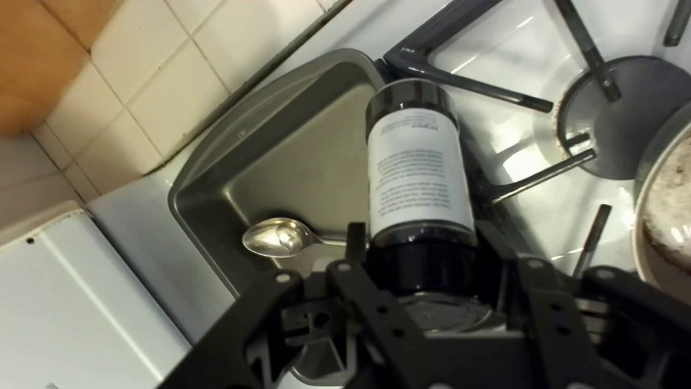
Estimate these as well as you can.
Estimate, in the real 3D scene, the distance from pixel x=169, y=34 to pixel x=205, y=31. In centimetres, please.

3.8

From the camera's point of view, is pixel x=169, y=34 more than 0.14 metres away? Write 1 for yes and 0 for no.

1

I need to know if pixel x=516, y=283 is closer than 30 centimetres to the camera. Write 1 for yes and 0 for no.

1

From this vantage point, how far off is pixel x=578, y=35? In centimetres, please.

23.3

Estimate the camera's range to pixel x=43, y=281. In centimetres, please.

29.2

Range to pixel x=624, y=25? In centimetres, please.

26.1

